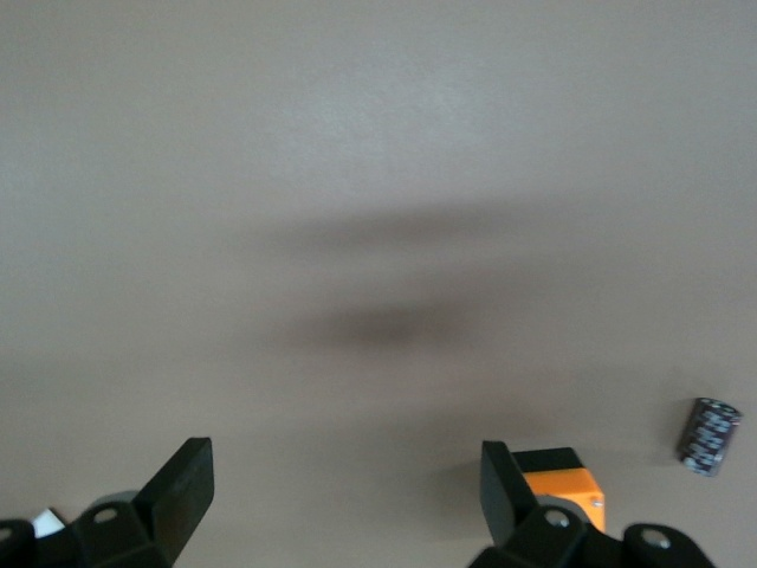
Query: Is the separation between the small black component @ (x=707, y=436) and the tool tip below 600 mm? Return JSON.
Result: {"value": true}
